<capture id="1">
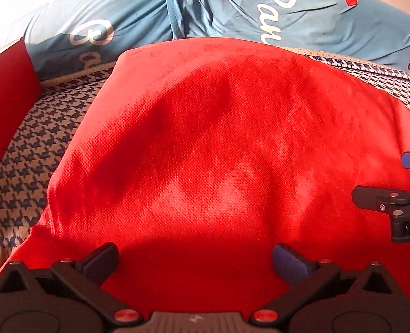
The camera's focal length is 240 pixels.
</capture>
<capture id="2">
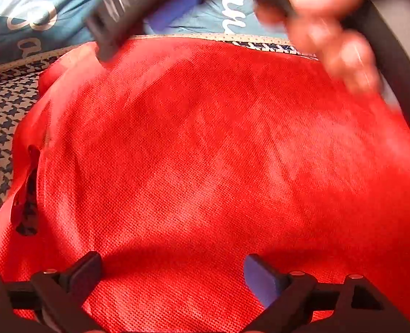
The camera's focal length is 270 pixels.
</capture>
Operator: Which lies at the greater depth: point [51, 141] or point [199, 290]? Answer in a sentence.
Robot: Between point [51, 141] and point [199, 290], the greater distance from the camera belongs to point [51, 141].
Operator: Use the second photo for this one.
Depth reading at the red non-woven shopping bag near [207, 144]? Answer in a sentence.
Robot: In camera coordinates, the red non-woven shopping bag near [207, 144] has a depth of 20.7 centimetres.
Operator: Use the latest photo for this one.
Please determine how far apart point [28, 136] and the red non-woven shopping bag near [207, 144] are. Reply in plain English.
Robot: Straight-line distance, point [28, 136] to the red non-woven shopping bag near [207, 144]: 14.8 centimetres.
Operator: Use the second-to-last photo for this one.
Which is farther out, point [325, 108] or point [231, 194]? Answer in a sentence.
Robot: Given point [325, 108] and point [231, 194], the farther one from the lens is point [325, 108].
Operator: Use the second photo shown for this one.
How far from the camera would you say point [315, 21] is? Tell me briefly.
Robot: The camera's distance to point [315, 21] comes out to 9.3 centimetres.
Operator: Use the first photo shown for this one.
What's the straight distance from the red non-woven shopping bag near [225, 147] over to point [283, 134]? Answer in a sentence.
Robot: The segment joining the red non-woven shopping bag near [225, 147] and point [283, 134] has a length of 5.4 centimetres.
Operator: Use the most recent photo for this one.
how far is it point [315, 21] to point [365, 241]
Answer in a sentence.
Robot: Point [365, 241] lies at a distance from point [315, 21] of about 16.8 centimetres.
